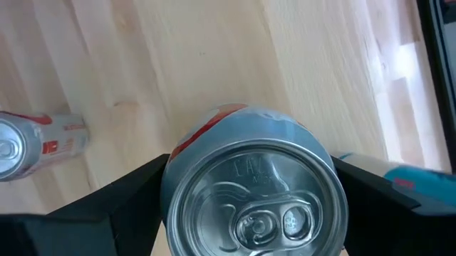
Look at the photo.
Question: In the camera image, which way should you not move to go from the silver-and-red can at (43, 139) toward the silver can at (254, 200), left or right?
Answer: Left.

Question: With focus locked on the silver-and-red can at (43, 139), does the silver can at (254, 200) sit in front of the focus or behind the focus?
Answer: In front of the focus.

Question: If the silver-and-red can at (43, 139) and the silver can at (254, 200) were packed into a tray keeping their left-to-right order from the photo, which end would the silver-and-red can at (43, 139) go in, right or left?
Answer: Left.

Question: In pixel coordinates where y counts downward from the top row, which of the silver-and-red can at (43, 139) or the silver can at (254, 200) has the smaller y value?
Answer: The silver-and-red can.

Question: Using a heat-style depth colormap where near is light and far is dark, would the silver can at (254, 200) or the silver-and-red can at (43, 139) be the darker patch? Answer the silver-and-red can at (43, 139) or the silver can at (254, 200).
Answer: The silver-and-red can.

